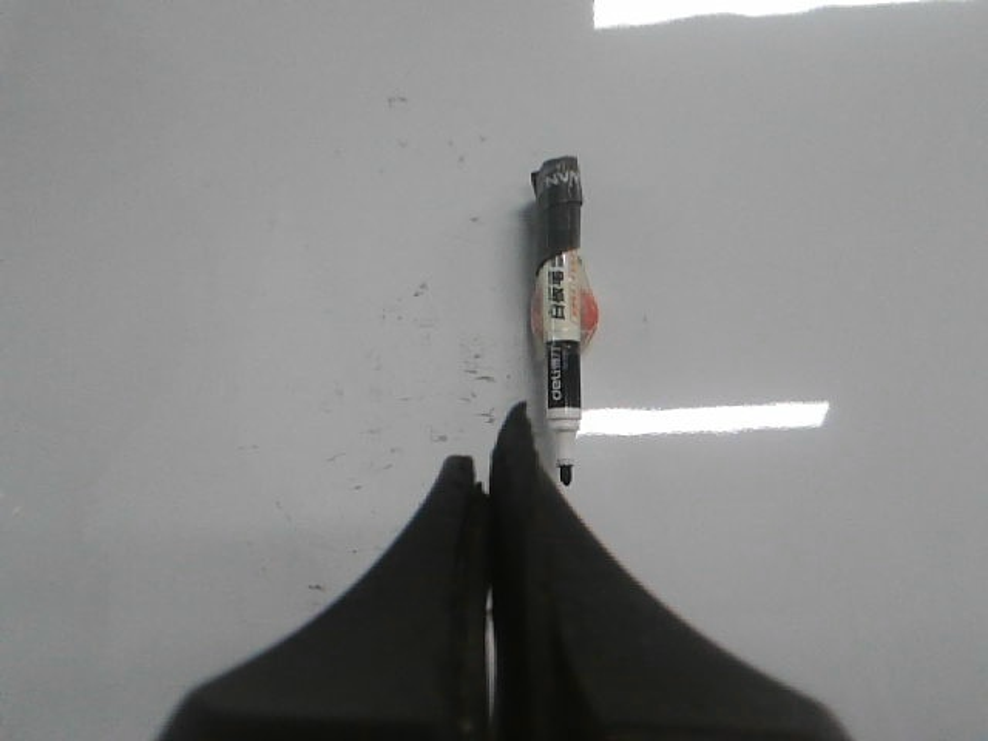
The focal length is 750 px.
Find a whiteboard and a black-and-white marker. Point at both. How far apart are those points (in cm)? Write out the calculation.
Whiteboard: at (186, 233), depth ≈ 35.3 cm
Black-and-white marker: at (559, 309), depth ≈ 31.5 cm
Offset in the image plane ≈ 17.4 cm
Depth offset = 35.3 - 31.5 = 3.8 cm
Distance = √(offset in the image plane² + depth offset²) = √(17.4² + 3.8²) = 17.8 cm
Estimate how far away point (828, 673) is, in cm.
31.0
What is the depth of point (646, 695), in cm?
5.9
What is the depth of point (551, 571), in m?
0.083
